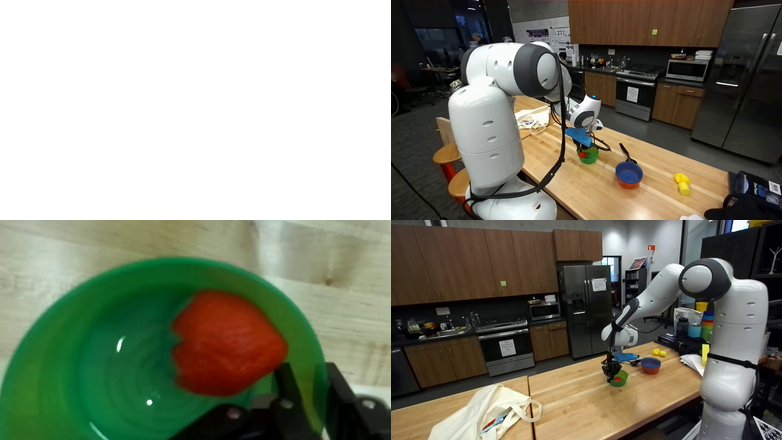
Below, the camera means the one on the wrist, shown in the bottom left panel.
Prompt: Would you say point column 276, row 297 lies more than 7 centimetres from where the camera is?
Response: Yes

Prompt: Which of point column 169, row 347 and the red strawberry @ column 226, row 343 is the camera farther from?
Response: Point column 169, row 347 is farther.

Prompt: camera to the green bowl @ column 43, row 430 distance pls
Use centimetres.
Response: Estimated at 15.2 centimetres.

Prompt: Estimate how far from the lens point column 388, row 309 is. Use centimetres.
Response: The depth is 19.0 centimetres.

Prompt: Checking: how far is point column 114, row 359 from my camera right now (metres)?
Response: Depth: 0.169 metres.

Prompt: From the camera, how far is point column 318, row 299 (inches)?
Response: Point column 318, row 299 sits about 7.2 inches away.

